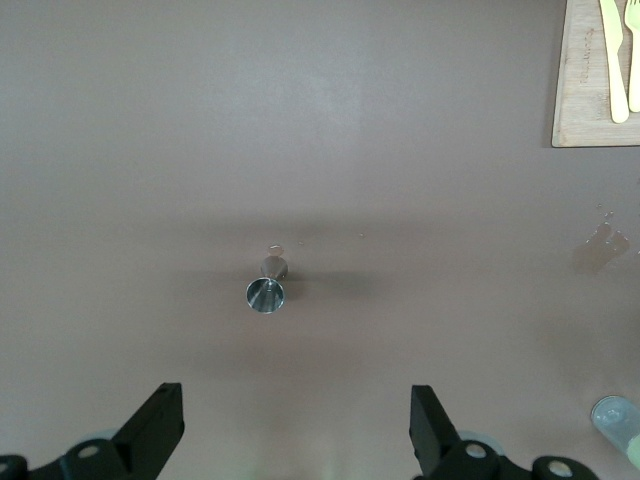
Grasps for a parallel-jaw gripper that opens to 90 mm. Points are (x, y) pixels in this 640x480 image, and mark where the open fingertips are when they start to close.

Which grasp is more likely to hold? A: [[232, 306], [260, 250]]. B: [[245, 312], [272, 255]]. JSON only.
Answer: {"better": "B", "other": "slips"}

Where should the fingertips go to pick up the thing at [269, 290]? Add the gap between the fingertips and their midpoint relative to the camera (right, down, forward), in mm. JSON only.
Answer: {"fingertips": [[242, 280], [292, 294]], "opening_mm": 68, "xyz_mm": [-74, 57, 515]}

